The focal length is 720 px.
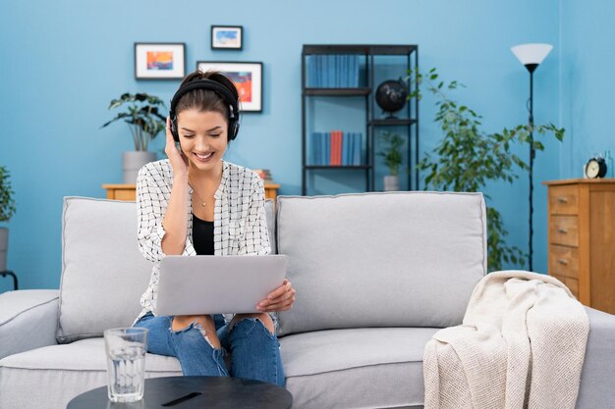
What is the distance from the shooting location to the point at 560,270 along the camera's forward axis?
13.1 feet

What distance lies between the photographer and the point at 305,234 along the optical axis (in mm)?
2324

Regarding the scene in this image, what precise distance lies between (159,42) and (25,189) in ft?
4.17

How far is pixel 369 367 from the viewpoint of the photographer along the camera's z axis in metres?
1.86

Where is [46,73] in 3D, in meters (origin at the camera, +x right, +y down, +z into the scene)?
(-1.66, -0.84, 4.56)

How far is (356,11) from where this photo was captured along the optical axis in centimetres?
466

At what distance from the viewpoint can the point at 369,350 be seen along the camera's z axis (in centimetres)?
194

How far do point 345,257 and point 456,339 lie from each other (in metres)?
0.56

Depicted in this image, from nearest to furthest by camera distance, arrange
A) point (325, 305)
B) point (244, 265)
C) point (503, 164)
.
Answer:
point (244, 265) → point (325, 305) → point (503, 164)

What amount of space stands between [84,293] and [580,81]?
342cm

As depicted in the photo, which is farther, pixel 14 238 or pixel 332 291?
pixel 14 238

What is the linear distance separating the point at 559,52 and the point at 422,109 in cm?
98

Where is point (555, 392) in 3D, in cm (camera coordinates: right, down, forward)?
(62, 47, 178)

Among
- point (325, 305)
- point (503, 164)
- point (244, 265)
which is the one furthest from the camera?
point (503, 164)

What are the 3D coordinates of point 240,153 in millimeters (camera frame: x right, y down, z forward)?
(-439, -333, 4668)

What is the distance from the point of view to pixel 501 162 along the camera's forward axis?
4.18 m

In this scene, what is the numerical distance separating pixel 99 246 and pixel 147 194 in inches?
16.7

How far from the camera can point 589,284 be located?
3.63 m

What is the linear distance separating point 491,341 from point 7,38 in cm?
384

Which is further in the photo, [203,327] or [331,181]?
[331,181]

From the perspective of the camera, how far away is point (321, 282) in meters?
2.27

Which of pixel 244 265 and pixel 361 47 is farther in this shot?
pixel 361 47

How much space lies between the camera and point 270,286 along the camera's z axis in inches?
67.7
